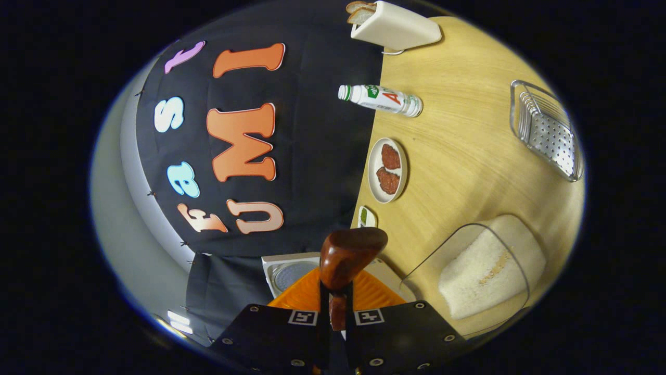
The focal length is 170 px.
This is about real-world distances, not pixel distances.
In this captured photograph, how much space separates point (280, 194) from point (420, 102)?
73.6 cm

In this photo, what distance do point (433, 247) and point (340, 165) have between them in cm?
56.6

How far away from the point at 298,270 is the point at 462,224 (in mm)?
473

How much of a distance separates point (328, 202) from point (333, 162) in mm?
275

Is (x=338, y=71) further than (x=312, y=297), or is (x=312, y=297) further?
(x=338, y=71)

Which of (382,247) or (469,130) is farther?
(469,130)

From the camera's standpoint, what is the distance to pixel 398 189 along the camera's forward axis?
43.6 centimetres

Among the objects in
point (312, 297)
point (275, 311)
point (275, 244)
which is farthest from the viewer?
point (275, 244)

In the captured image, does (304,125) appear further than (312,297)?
Yes

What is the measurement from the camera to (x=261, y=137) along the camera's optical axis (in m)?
0.61

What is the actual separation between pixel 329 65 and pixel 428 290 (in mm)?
893

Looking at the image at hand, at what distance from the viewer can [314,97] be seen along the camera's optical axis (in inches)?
21.43

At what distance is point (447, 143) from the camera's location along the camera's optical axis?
0.28 metres

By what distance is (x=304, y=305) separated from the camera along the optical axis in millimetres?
75

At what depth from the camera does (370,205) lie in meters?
0.70

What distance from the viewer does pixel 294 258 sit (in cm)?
44.7

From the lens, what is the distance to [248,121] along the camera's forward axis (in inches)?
21.50

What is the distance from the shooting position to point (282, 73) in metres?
0.45

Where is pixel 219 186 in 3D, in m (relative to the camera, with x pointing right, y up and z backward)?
(-0.583, 0.028, -0.704)

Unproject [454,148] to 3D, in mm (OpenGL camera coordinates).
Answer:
(241, 98, -263)

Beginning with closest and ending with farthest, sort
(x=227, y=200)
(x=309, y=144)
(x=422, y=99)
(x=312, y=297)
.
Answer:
(x=312, y=297) → (x=422, y=99) → (x=309, y=144) → (x=227, y=200)

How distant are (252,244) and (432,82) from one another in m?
1.32

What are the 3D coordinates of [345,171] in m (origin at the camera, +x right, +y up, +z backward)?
(0.055, 0.108, -0.794)
